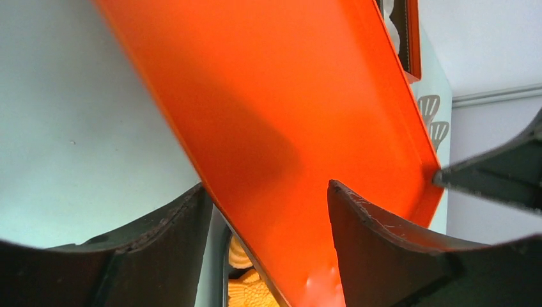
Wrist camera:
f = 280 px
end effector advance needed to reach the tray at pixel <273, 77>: 0.06 m.
